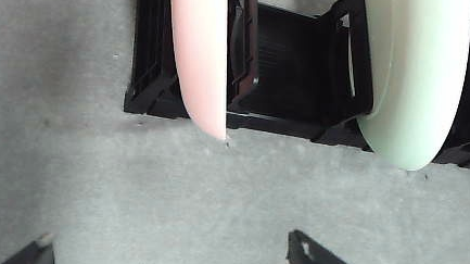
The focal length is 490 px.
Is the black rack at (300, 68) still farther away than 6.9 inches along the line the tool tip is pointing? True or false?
true
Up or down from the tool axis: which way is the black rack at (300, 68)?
down
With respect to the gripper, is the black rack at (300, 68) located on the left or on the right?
right
